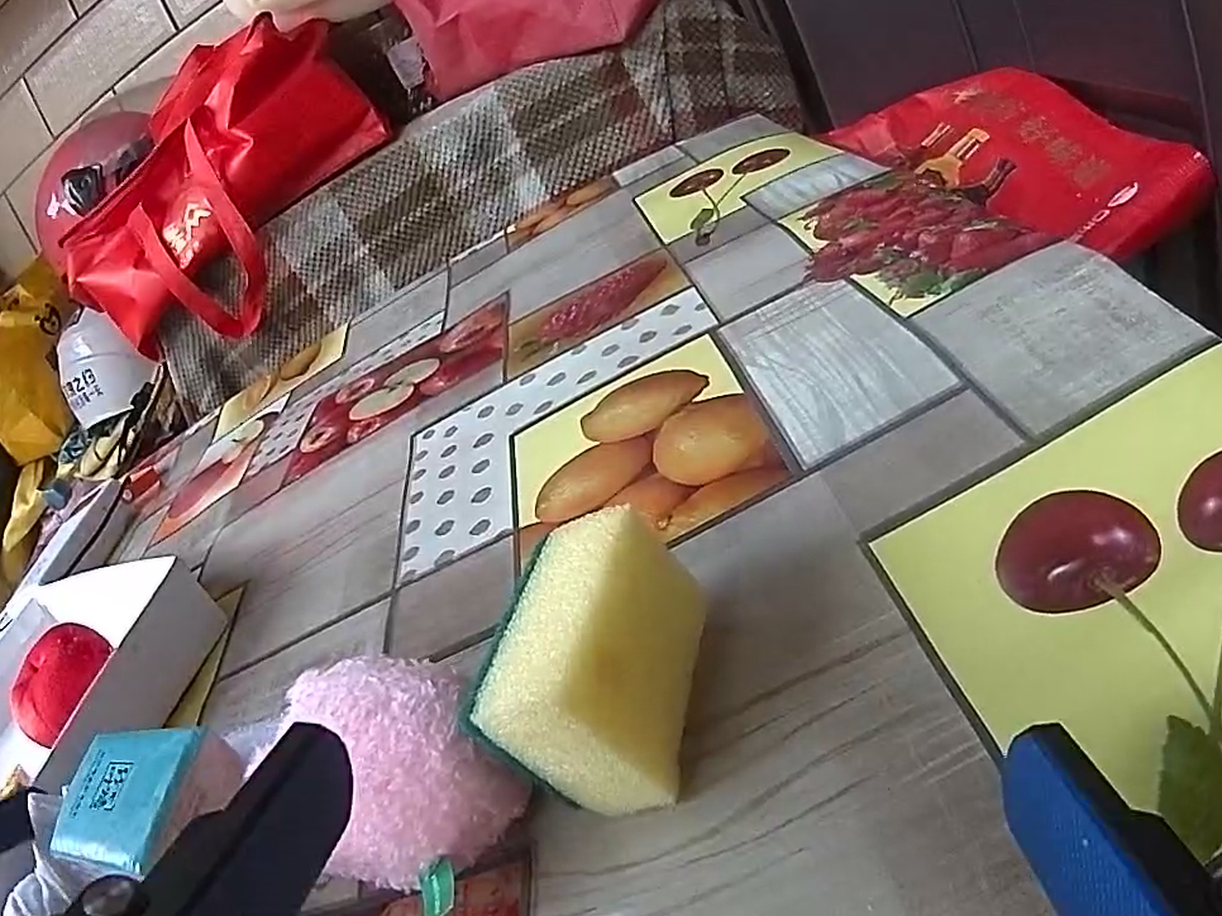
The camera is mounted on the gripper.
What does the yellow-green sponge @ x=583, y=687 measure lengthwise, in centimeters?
6.2 cm
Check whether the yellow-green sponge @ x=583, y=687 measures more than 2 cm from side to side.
yes
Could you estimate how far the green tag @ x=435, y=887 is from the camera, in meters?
0.154 m
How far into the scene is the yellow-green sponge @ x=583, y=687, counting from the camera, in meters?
0.149 m
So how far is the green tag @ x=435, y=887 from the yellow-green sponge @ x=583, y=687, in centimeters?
6.2 cm
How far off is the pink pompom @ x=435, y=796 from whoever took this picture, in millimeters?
154 mm
